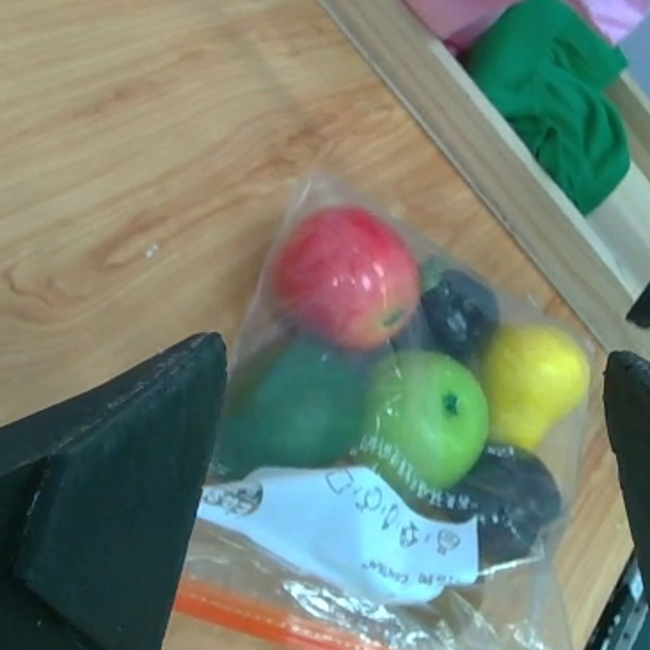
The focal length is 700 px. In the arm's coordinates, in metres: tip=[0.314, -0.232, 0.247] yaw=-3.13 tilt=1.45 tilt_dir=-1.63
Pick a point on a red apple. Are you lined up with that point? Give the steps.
Red apple: pixel (345, 272)
Spot straight below the gripper: (140, 529)
Gap right in the image ~ 0.058 m
Gap up in the image ~ 0.124 m
Image right, in the arm's axes = (cos(yaw), sin(yaw)) = (cos(-3.13), sin(-3.13)) = (-1.000, -0.012)
Image up, in the arm's axes = (-sin(yaw), cos(yaw)) = (0.012, -1.000)
Move = gap right * image right + gap up * image up = 0.058 * (-1.000, -0.012) + 0.124 * (0.012, -1.000) = (-0.057, -0.125) m
Target = tip + move = (0.314, -0.232) + (-0.057, -0.125) = (0.257, -0.357) m
Distance to move = sqrt((-0.057)**2 + (-0.125)**2) = 0.137 m
Lined up (within 0.02 m)? 0.137 >= 0.02, so no
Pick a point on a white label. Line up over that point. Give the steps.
White label: pixel (338, 524)
Spot straight below the gripper: (140, 529)
Gap right in the image ~ 0.061 m
Gap up in the image ~ -0.003 m
Image right, in the arm's axes = (cos(yaw), sin(yaw)) = (cos(-3.13), sin(-3.13)) = (-1.000, -0.012)
Image up, in the arm's axes = (-sin(yaw), cos(yaw)) = (0.012, -1.000)
Move = gap right * image right + gap up * image up = 0.061 * (-1.000, -0.012) + (-0.003) * (0.012, -1.000) = (-0.061, 0.002) m
Target = tip + move = (0.314, -0.232) + (-0.061, 0.002) = (0.253, -0.230) m
Distance to move = sqrt((-0.061)**2 + 0.002**2) = 0.061 m
Lined up already (within 0.02 m)? 0.061 >= 0.02, so no
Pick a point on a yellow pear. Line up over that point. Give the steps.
Yellow pear: pixel (535, 368)
Spot straight below the gripper: (140, 529)
Gap right in the image ~ 0.193 m
Gap up in the image ~ 0.109 m
Image right, in the arm's axes = (cos(yaw), sin(yaw)) = (cos(-3.13), sin(-3.13)) = (-1.000, -0.012)
Image up, in the arm's axes = (-sin(yaw), cos(yaw)) = (0.012, -1.000)
Move = gap right * image right + gap up * image up = 0.193 * (-1.000, -0.012) + 0.109 * (0.012, -1.000) = (-0.192, -0.111) m
Target = tip + move = (0.314, -0.232) + (-0.192, -0.111) = (0.122, -0.343) m
Distance to move = sqrt((-0.192)**2 + (-0.111)**2) = 0.222 m
Lined up already (within 0.02 m)? 0.222 >= 0.02, so no
